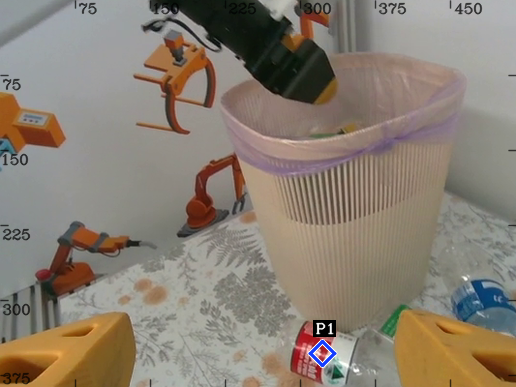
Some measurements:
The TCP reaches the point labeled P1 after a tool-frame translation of 6.7 cm to the right, 27.7 cm down and 23.1 cm forward.
